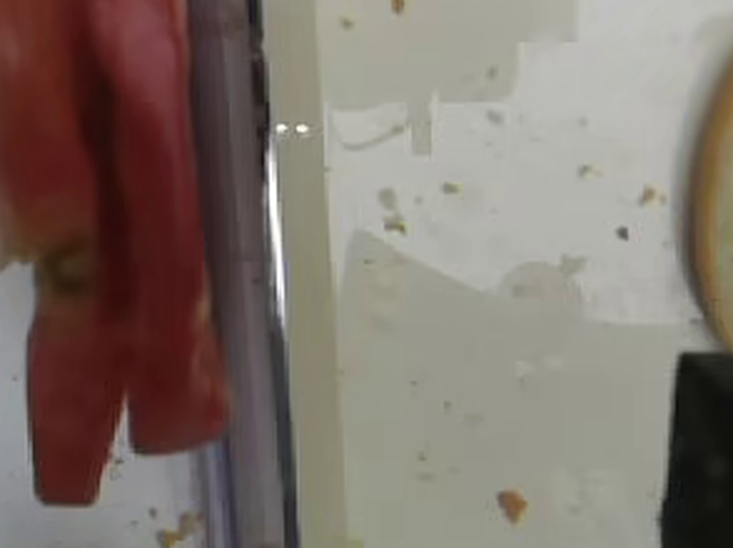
**Question:** What's the depth of the spot at column 11, row 374 in this frame? Measure in m. No need to be exact. Tell me briefly.
**Answer:** 0.23m, roughly.

**Question:** Which is farther away in this picture, the spot at column 76, row 148 or the spot at column 223, row 1? Answer in a sentence.
**Answer:** The spot at column 223, row 1 is the more distant one.

**Question:** I'd like the distance from the camera to the spot at column 51, row 78. Measure in m. No need to be exact. Tell me briefly.
**Answer:** 0.15m.

